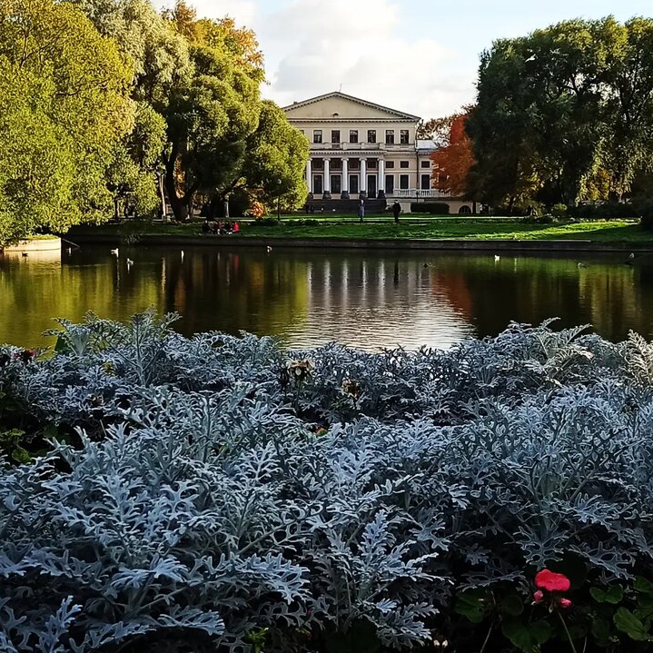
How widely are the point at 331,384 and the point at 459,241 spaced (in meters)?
33.2

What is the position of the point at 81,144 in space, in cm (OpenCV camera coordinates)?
(-864, -641, 3505)

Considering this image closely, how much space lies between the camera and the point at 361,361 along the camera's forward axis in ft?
21.3

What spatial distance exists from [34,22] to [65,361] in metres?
31.2

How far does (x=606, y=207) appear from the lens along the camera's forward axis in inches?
2003

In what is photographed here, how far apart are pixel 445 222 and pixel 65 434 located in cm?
4723

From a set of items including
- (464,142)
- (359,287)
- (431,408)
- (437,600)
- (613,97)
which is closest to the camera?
(437,600)

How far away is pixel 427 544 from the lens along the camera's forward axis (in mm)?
3417

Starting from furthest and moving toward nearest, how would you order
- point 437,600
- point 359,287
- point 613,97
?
point 613,97
point 359,287
point 437,600

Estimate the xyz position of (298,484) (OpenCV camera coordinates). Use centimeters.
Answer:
(-10, 56, 352)

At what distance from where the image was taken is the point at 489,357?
21.8ft

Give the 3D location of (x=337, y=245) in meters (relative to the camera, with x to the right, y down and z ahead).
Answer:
(0.45, -3.34, 41.02)

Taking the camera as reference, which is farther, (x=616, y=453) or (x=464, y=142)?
(x=464, y=142)

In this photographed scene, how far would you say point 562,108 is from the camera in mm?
49321

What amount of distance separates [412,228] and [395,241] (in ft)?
25.0

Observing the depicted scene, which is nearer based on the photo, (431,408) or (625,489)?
(625,489)

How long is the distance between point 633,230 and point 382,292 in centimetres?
2336

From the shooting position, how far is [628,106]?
50.9 metres

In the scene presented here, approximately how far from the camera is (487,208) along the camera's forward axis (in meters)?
73.6

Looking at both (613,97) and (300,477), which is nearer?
(300,477)

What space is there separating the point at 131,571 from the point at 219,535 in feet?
1.58

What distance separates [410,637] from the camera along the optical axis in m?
3.00

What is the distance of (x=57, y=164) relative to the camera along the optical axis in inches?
1264
